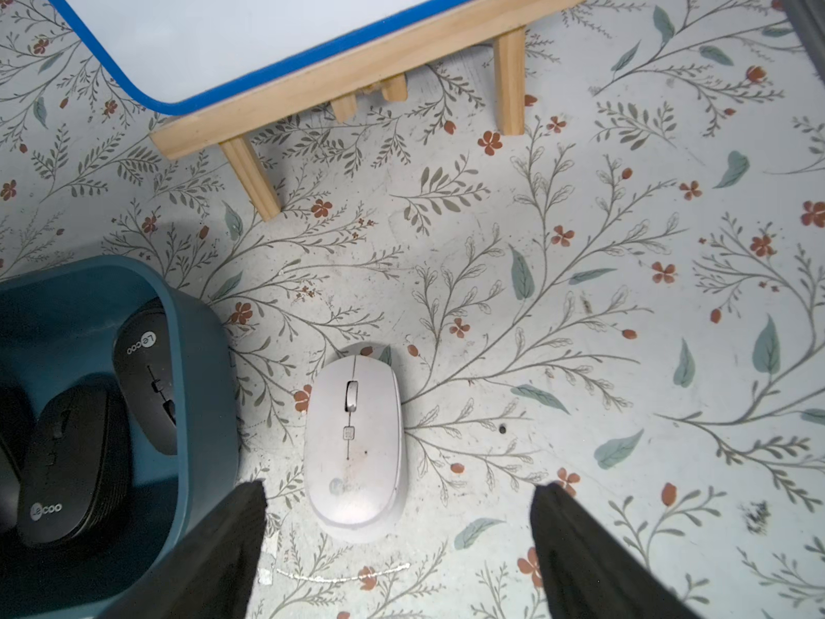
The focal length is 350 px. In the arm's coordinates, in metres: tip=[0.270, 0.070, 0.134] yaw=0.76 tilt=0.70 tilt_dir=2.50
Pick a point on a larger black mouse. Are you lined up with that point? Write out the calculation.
Larger black mouse: at (78, 458)
Where the gripper would land if lowered straight down: (430, 437)
Error right in the image ≈ -0.216 m
Error up in the image ≈ -0.014 m
Image right, in the arm's axes = (cos(yaw), sin(yaw)) = (cos(0.76), sin(0.76)) = (0.725, 0.689)
Image up, in the arm's axes = (-sin(yaw), cos(yaw)) = (-0.689, 0.725)
Move = error right × image right + error up × image up = -0.216 × (0.725, 0.689) + (-0.014) × (-0.689, 0.725) = (-0.147, -0.159) m
Target = tip + move = (0.270, 0.070) + (-0.147, -0.159) = (0.123, -0.089) m
Distance to move = √((-0.147)² + (-0.159)²) = 0.217 m
Lined up (within 0.02 m)? 0.217 ≥ 0.02, so no
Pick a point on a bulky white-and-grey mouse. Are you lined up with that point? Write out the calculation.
Bulky white-and-grey mouse: at (356, 448)
Where the gripper would land if lowered straight down: (430, 437)
Error right in the image ≈ -0.040 m
Error up in the image ≈ -0.002 m
Image right, in the arm's axes = (cos(yaw), sin(yaw)) = (cos(0.76), sin(0.76)) = (0.725, 0.689)
Image up, in the arm's axes = (-sin(yaw), cos(yaw)) = (-0.689, 0.725)
Move = error right × image right + error up × image up = -0.040 × (0.725, 0.689) + (-0.002) × (-0.689, 0.725) = (-0.028, -0.029) m
Target = tip + move = (0.270, 0.070) + (-0.028, -0.029) = (0.242, 0.041) m
Distance to move = √((-0.028)² + (-0.029)²) = 0.040 m
Lined up (within 0.02 m)? 0.040 ≥ 0.02, so no
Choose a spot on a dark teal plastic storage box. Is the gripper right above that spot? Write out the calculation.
Dark teal plastic storage box: at (36, 325)
Where the gripper would land if lowered straight down: (430, 437)
Error right in the image ≈ -0.265 m
Error up in the image ≈ 0.064 m
Image right, in the arm's axes = (cos(yaw), sin(yaw)) = (cos(0.76), sin(0.76)) = (0.725, 0.689)
Image up, in the arm's axes = (-sin(yaw), cos(yaw)) = (-0.689, 0.725)
Move = error right × image right + error up × image up = -0.265 × (0.725, 0.689) + 0.064 × (-0.689, 0.725) = (-0.236, -0.136) m
Target = tip + move = (0.270, 0.070) + (-0.236, -0.136) = (0.034, -0.066) m
Distance to move = √((-0.236)² + (-0.136)²) = 0.272 m
Lined up (within 0.02 m)? 0.272 ≥ 0.02, so no
